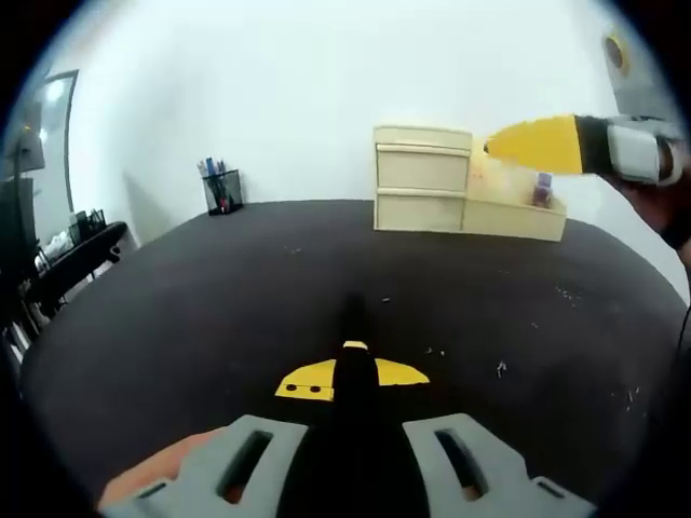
Prompt: Pick the nearer of the black table at x=194, y=302 and the white wall at x=324, y=76.
Response: the black table

Prompt: Let me know the depth of the surface at x=198, y=391. Report lengths in m.
Response: about 0.097 metres

Prompt: Find the depth of the open cream tray at x=513, y=210. Report lengths in m.
Response: about 0.276 metres

Prompt: Which one is less deep in the scene, the surface at x=506, y=254 or the surface at x=478, y=86?
Response: the surface at x=506, y=254

Prompt: Estimate the distance that separates the black table at x=194, y=302 and the open cream tray at x=513, y=210. Report lengths in m.
Response: about 0.420 metres

Prompt: What is the direct line distance between the surface at x=195, y=104 and the white wall at x=324, y=76? Report lengths in m.
Response: about 0.390 metres

